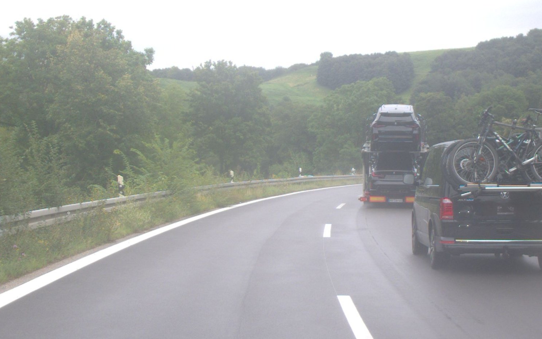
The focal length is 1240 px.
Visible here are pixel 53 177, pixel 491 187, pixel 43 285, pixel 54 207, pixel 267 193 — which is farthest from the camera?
pixel 267 193

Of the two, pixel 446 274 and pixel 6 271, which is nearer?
pixel 6 271

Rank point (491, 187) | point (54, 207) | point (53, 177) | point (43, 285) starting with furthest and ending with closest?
point (53, 177)
point (54, 207)
point (491, 187)
point (43, 285)

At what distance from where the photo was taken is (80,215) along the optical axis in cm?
2309

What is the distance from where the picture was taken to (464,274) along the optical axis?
16.6 m

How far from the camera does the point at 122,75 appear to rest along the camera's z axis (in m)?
55.2

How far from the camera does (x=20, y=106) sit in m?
64.5

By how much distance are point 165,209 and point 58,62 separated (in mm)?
36366

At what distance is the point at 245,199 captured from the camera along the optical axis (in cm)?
4676

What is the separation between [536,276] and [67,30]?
50.5 metres

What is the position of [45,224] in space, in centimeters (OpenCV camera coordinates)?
(-354, 85, 1942)

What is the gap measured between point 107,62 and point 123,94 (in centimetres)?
213

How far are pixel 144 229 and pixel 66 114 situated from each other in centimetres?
3566

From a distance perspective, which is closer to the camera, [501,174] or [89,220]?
[501,174]

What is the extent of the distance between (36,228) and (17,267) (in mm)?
2886

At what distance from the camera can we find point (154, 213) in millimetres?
28312

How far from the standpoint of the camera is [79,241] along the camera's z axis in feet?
67.7

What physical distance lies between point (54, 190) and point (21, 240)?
508 cm

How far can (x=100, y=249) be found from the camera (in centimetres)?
2056

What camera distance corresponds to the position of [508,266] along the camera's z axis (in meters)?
16.4

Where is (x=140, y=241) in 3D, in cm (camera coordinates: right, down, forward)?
(-242, 132, 2295)

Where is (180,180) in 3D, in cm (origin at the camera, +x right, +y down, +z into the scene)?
(-272, 34, 3742)

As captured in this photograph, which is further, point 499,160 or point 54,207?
point 54,207
